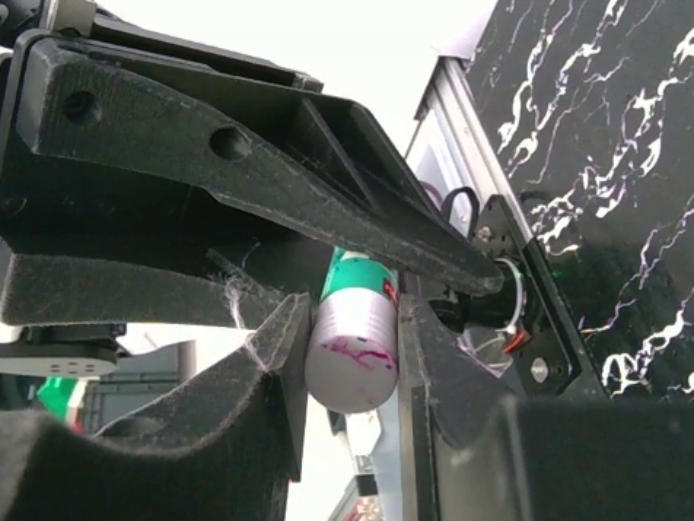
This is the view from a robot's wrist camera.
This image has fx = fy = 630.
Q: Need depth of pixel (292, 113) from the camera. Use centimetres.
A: 18.8
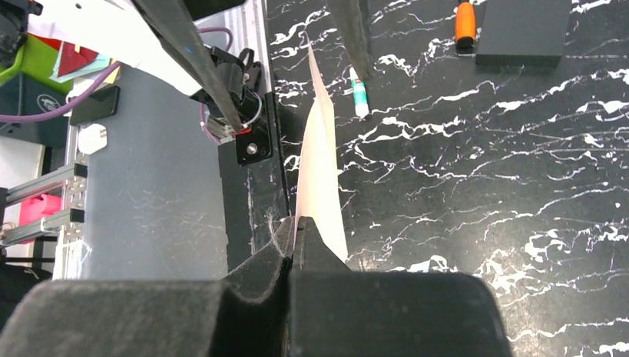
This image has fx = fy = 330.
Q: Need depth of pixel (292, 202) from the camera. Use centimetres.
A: 54.5
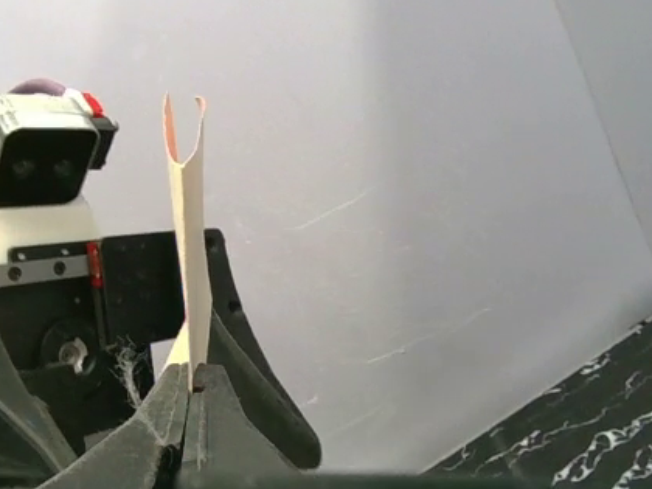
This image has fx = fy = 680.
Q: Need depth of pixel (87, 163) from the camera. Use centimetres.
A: 27.7
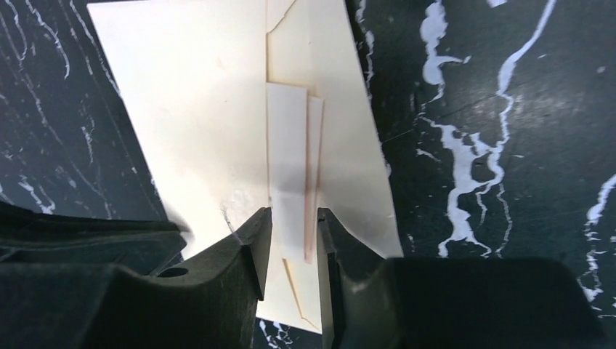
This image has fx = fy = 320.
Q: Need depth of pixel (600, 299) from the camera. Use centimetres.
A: 15.2
